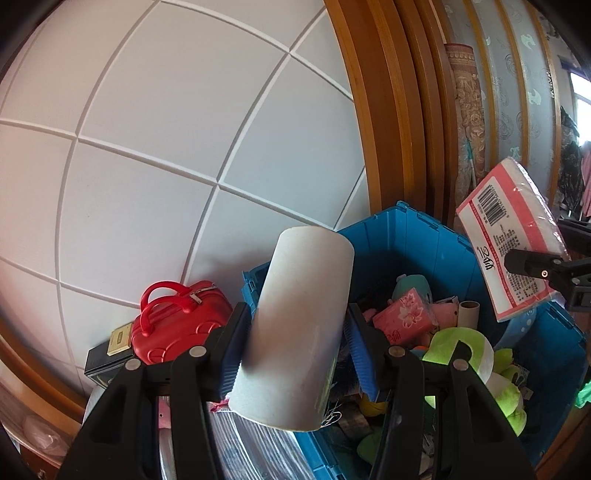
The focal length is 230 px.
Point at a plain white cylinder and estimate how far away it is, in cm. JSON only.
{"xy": [282, 385], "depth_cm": 7.8}
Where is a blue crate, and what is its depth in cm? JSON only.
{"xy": [399, 240], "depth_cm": 53.1}
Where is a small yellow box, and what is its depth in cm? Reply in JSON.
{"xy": [120, 342], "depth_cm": 48.4}
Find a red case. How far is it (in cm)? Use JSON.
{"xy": [165, 331], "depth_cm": 45.1}
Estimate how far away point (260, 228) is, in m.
0.65
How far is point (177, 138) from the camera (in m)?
0.44
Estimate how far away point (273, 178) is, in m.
0.60
